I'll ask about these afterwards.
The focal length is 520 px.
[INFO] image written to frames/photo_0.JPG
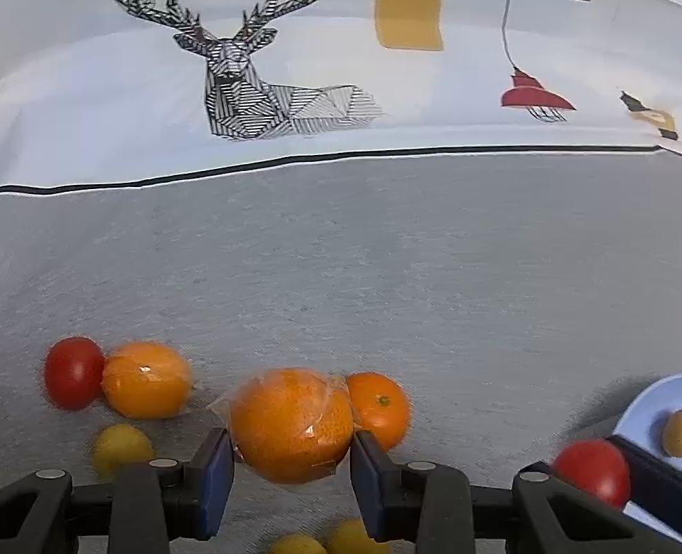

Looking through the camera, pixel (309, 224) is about 303 mm away.
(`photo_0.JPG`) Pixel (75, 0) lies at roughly 314 mm from the camera.
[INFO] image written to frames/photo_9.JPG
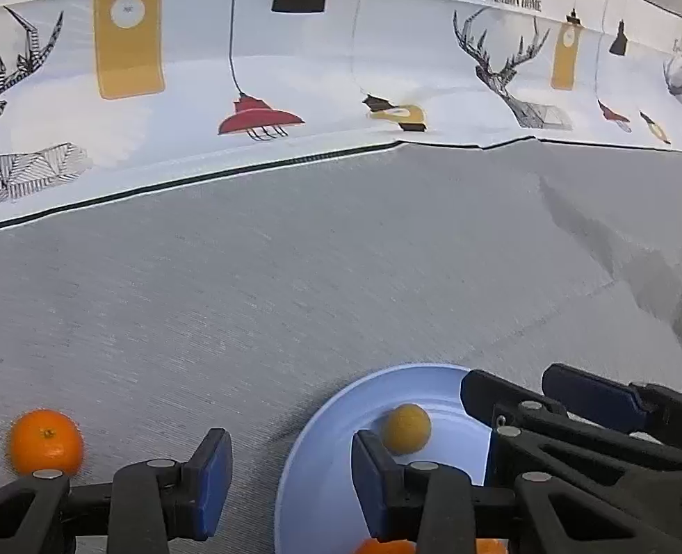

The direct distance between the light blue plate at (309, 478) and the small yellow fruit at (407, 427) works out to 61 mm.
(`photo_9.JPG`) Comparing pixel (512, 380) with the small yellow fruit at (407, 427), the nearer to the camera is the small yellow fruit at (407, 427).
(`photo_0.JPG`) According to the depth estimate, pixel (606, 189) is 371 mm from the camera.
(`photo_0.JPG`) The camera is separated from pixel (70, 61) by 339 mm.
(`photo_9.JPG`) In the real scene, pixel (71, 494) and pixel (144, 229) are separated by 277 mm, point to point.
